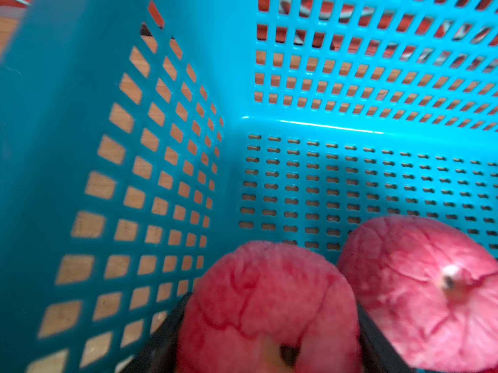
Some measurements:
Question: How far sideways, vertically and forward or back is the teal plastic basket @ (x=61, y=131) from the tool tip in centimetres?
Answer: I'd say 5.8cm left, 7.3cm up and 0.4cm back.

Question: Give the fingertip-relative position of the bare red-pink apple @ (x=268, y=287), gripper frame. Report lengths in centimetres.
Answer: Estimate: 0.1cm left, 2.4cm up and 1.2cm back.

